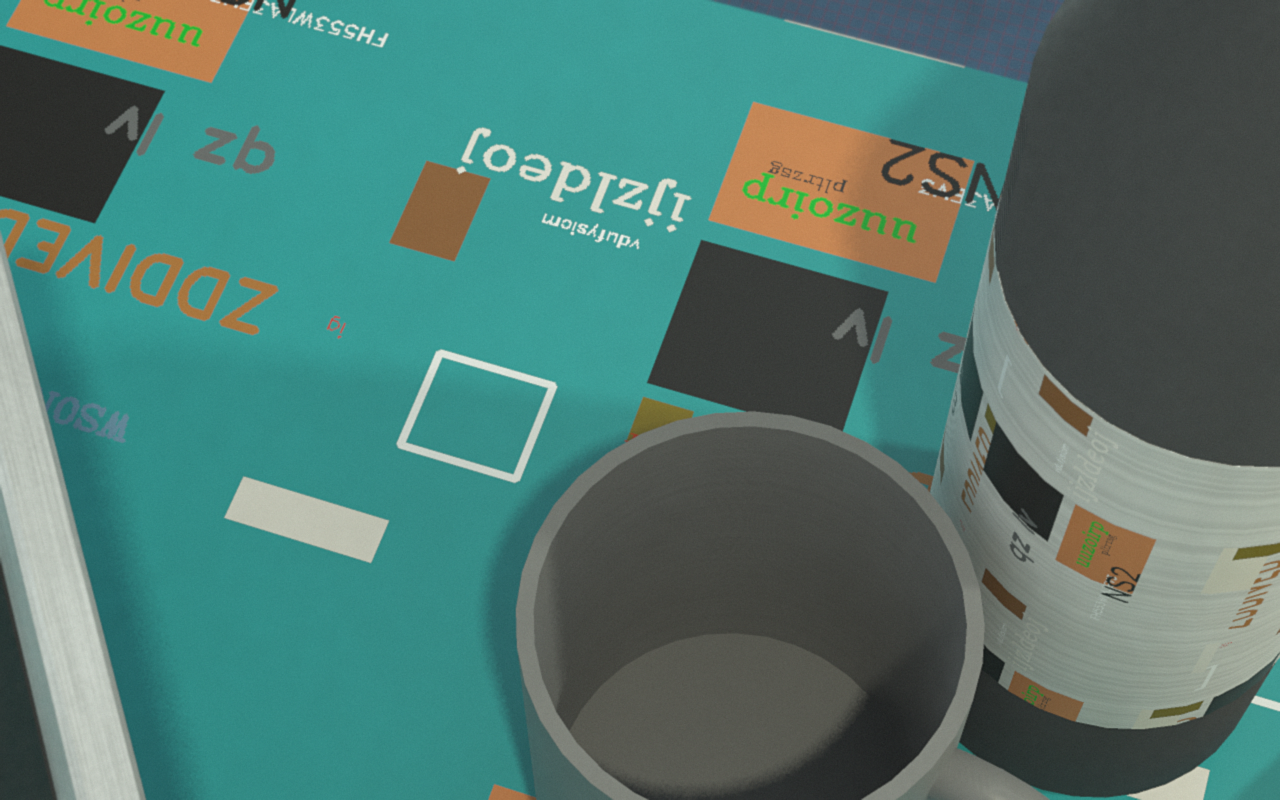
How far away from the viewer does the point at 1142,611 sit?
401mm

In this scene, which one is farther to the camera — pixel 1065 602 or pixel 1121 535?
pixel 1065 602

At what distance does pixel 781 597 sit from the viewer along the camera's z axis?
47.6 centimetres

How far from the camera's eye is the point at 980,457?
402mm

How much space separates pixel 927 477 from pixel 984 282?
0.464 feet

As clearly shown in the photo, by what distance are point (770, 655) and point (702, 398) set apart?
0.066 metres

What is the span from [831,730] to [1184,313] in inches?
7.32

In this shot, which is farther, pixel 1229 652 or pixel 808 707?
pixel 808 707

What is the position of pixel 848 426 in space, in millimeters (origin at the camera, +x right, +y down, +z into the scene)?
(47, 6, 525)

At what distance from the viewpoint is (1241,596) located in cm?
39.5

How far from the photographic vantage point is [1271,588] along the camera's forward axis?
39.5 centimetres

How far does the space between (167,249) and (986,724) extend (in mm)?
222

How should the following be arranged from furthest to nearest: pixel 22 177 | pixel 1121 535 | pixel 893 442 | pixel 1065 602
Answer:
pixel 22 177
pixel 893 442
pixel 1065 602
pixel 1121 535

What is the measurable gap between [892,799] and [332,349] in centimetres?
20.6

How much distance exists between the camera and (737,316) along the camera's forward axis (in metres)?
0.539

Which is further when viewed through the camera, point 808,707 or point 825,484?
point 808,707

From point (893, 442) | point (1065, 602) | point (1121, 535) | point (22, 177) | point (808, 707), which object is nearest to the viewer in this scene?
point (1121, 535)

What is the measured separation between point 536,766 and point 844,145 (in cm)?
20.1

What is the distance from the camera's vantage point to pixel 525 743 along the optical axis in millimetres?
489

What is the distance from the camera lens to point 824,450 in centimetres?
41.6

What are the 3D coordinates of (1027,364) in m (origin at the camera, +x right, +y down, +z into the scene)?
(0.061, -0.006, 0.365)

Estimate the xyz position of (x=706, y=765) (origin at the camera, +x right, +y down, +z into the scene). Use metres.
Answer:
(0.014, 0.076, 0.482)

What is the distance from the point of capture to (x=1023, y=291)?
0.356 metres
